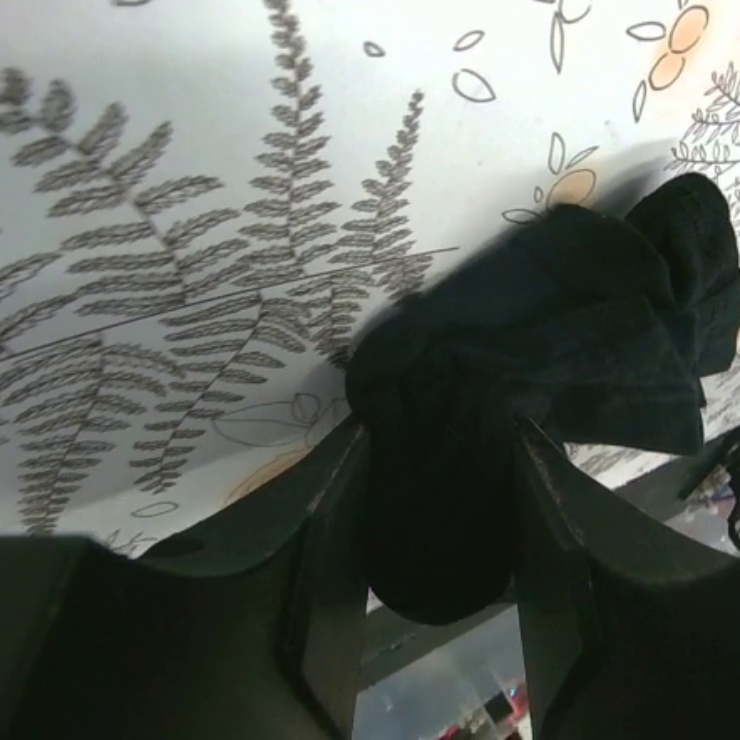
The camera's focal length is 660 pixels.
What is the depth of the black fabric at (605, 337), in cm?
14.4
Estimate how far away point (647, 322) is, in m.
0.135
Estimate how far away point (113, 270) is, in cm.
9.2
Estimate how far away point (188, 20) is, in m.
0.075
